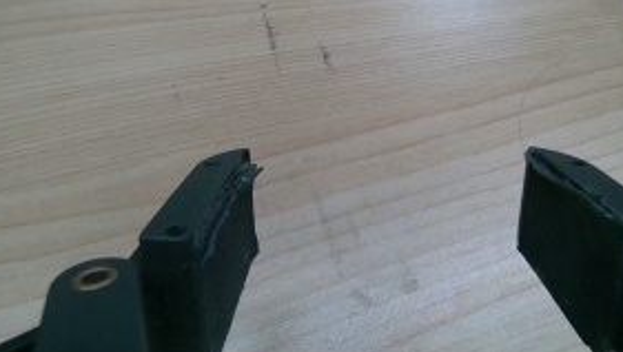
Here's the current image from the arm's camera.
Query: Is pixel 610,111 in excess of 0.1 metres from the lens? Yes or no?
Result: Yes.
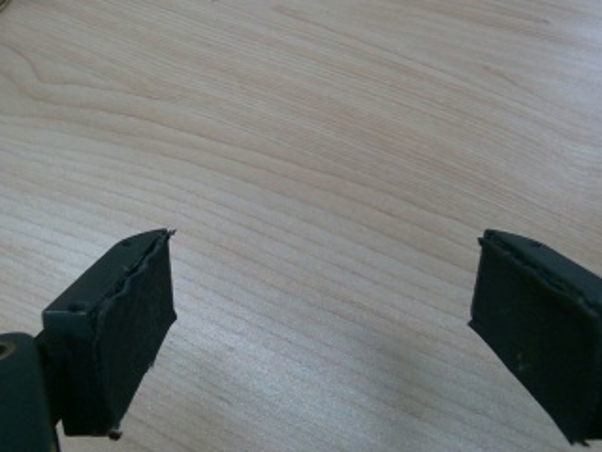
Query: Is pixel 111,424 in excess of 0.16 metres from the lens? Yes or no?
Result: No.
